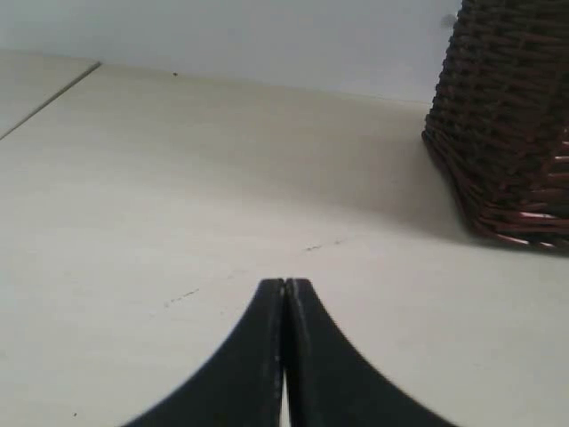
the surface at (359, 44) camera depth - 627 millimeters
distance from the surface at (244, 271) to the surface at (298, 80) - 396 millimeters
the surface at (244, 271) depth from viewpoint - 355 millimeters
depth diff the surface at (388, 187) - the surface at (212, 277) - 123 millimeters
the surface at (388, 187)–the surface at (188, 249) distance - 224 millimeters
